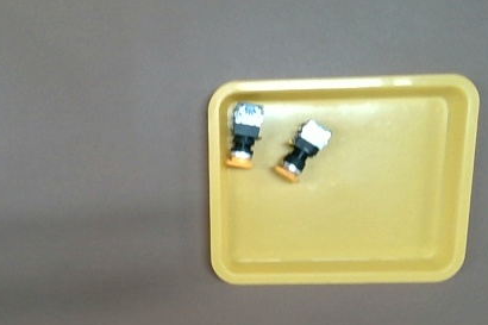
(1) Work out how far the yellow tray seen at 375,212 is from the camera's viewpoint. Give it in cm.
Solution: Maybe 62.2cm.
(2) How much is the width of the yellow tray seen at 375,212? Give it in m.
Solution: About 0.334m across.
